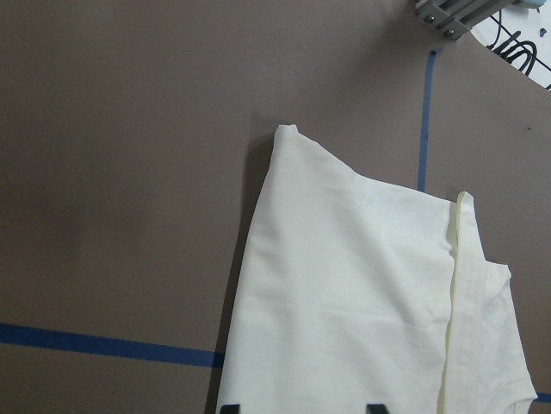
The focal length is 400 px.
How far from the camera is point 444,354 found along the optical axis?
372 mm

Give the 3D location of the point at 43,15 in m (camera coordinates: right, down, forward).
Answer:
(-0.148, -0.124, 0.254)

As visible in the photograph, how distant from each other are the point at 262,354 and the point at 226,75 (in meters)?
0.21

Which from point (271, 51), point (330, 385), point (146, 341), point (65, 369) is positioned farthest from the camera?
point (271, 51)

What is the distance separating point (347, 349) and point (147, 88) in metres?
0.25

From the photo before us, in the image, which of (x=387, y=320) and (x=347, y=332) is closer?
(x=347, y=332)

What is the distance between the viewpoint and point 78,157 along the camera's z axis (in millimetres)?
250

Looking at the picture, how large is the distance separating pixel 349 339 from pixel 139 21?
0.29m

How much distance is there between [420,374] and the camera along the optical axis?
0.35 meters

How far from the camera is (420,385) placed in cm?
35.0

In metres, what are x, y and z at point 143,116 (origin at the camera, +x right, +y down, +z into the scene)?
(-0.091, -0.063, 0.274)

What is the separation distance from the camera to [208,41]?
0.31 m

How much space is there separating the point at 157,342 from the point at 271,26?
0.868 ft

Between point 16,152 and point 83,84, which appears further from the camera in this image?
point 83,84

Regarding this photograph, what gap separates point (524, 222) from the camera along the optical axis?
476 millimetres

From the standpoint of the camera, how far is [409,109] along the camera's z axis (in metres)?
0.41

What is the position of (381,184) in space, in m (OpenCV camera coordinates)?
(0.098, -0.023, 0.372)

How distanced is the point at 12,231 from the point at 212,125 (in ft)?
0.48

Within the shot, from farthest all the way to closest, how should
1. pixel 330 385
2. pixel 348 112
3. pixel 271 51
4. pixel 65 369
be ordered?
1. pixel 348 112
2. pixel 271 51
3. pixel 330 385
4. pixel 65 369

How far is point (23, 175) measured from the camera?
234mm

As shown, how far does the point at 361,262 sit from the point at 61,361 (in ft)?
0.76

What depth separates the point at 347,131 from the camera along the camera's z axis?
0.36 m

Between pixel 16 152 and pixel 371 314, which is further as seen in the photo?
pixel 371 314
